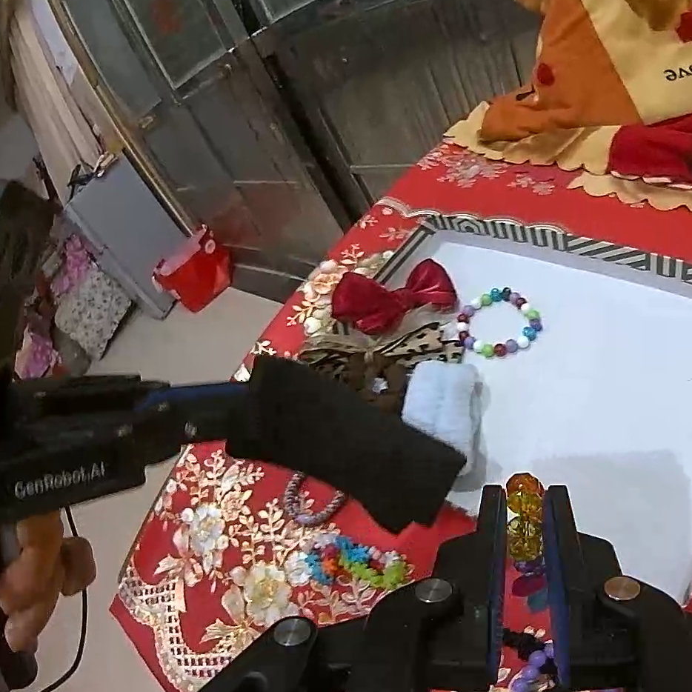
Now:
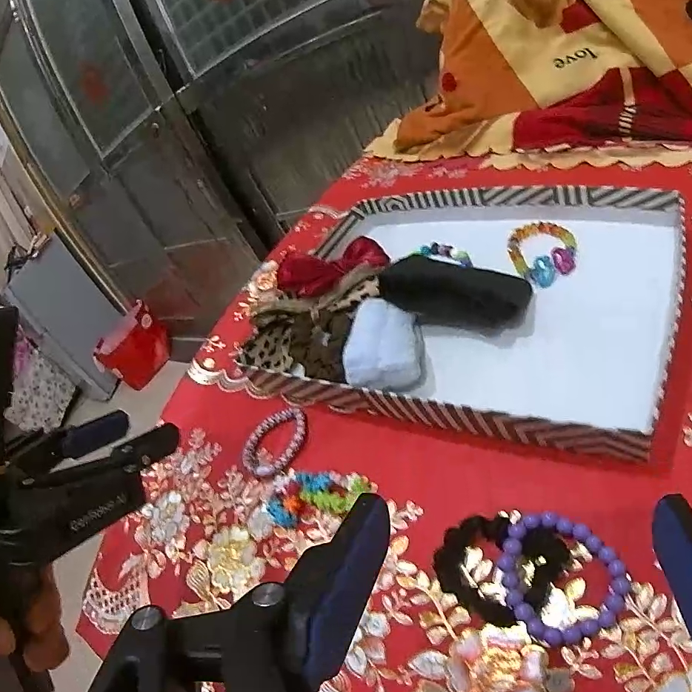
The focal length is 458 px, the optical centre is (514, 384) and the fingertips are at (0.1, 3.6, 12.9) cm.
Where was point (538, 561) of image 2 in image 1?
[549, 684]
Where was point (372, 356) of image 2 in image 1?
[427, 424]
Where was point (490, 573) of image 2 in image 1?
[505, 679]
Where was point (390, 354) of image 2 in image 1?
[445, 427]
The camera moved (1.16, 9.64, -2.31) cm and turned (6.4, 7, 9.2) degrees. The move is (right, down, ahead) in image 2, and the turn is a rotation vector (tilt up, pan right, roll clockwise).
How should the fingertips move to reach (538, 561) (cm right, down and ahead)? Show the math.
Same point in image 1: (549, 684)
Lens distortion: too large to triangulate
Depth by eye ≈ 22.0 cm
Right of the camera ≈ 1.2 cm
Down from the camera ≈ 9.0 cm
From the fingertips = (right, down, depth) − fingertips = (1.2, 9.0, 22.0) − (0.1, 3.6, 12.9) = (1.1, 5.4, 9.1) cm
If I closed now, would that point be between the fingertips? no
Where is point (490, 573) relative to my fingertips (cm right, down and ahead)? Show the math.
Same point in image 1: (505, 679)
Lens distortion: too large to triangulate
Depth by eye ≈ 22.7 cm
Right of the camera ≈ -1.3 cm
Down from the camera ≈ 10.0 cm
From the fingertips = (right, down, depth) − fingertips = (-1.3, 10.0, 22.7) − (0.1, 3.6, 12.9) = (-1.4, 6.4, 9.8) cm
If I closed now, would that point be between the fingertips? no
